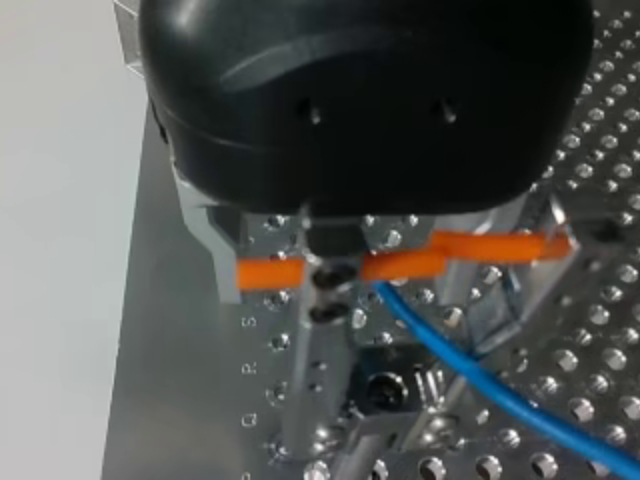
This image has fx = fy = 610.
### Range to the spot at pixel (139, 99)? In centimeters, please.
Its depth is about 32.8cm.

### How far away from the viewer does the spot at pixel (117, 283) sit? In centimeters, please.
Its depth is about 25.5cm.

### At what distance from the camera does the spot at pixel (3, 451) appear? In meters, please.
I'd say 0.206m.

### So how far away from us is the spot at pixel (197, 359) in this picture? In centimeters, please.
22.7cm from the camera.

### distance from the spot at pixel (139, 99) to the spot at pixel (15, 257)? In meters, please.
Roughly 0.113m.

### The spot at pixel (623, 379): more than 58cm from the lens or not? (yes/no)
No

